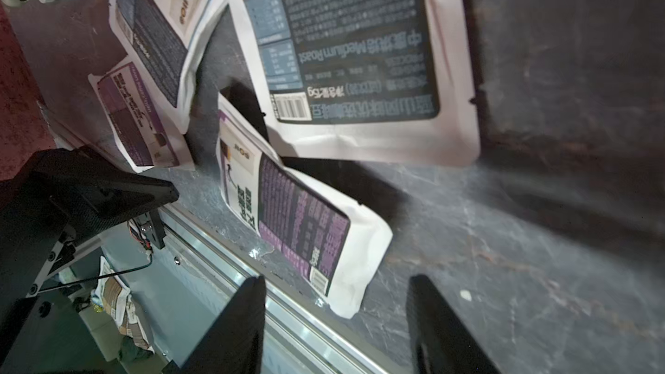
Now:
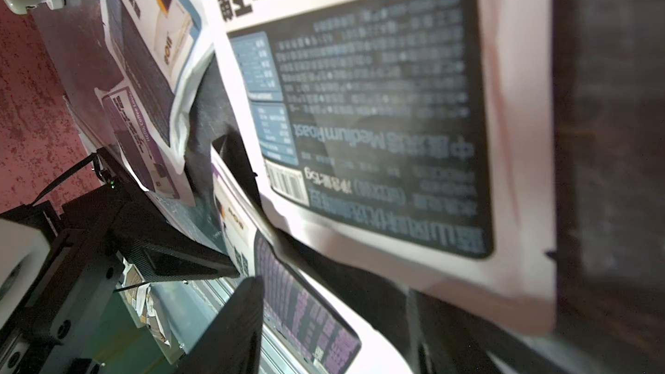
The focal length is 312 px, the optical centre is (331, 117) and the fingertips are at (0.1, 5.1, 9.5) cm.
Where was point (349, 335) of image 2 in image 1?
[340, 217]
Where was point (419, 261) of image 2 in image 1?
[393, 134]
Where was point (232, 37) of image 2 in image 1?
out of view
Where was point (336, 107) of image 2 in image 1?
[331, 30]
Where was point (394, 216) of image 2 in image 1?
[375, 102]
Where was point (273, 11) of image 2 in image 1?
out of view
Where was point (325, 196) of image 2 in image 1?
[324, 106]
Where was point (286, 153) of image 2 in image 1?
[292, 80]
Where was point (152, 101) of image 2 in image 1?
[161, 65]
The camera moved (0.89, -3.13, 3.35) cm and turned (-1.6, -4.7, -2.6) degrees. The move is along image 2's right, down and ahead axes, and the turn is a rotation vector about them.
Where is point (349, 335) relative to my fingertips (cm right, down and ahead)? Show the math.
Match in image 1: (340, 217)
Lens distortion: small
With the camera's turn undone = (340, 217) rotated by (1.6, 4.7, 2.6) degrees = (361, 209)
Shift in y = 209 - 335 = -126 px
Pixels from centre = 209 - 117 = 92 px
Depth = (focal length * move down - pixels from centre * move ahead) / shift = (312 * (-3.13) - 92 * 3.35) / (-126) = (-976.56 - 308.2) / (-126) = -1284.76 / (-126) = 10.2 cm
Right of the camera: about 0.6 cm
Down from the camera: about 6.6 cm
Offset = (right, down, depth) - fingertips = (0.6, 6.6, 10.2) - (0.1, 5.1, 9.5) = (0.5, 1.5, 0.7) cm
Between the fingers? maybe
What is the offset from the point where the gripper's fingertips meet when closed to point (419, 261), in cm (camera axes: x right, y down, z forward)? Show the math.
Match in image 1: (393, 134)
Lens distortion: small
With the camera's turn undone = (393, 134) rotated by (1.6, 4.7, 2.6) degrees = (419, 129)
Shift in y = 129 - 261 = -132 px
Pixels from centre = 129 - 117 = 12 px
Depth = (focal length * move down - pixels from centre * move ahead) / shift = (312 * (-3.13) - 12 * 3.35) / (-132) = (-976.56 - 40.2) / (-132) = -1016.76 / (-132) = 7.7 cm
Right of the camera: about 2.2 cm
Down from the camera: about 3.3 cm
Offset = (right, down, depth) - fingertips = (2.2, 3.3, 7.7) - (0.1, 5.1, 9.5) = (2.1, -1.8, -1.8) cm
Between the fingers? no
